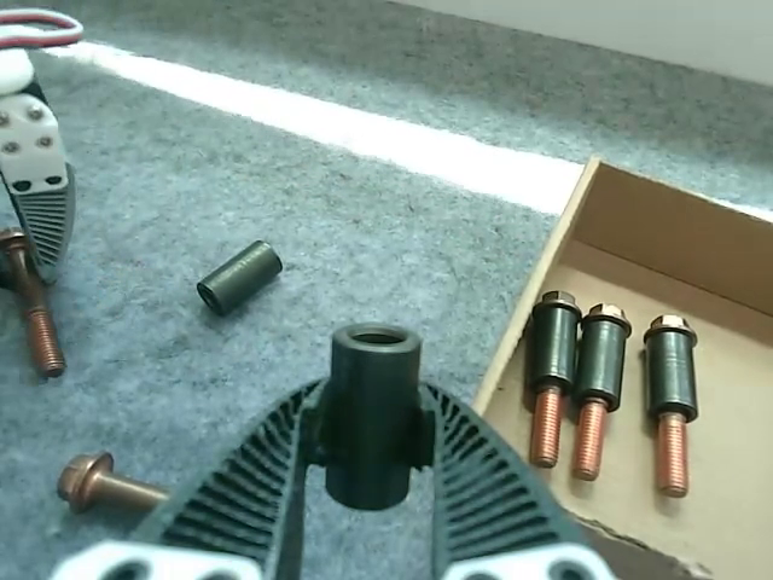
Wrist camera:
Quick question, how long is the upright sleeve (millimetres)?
Probably 39 millimeters.
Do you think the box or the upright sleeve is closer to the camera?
That would be the upright sleeve.
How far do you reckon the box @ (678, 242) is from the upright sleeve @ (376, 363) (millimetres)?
Estimated: 202 millimeters.
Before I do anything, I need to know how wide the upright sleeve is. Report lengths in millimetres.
23 millimeters wide.
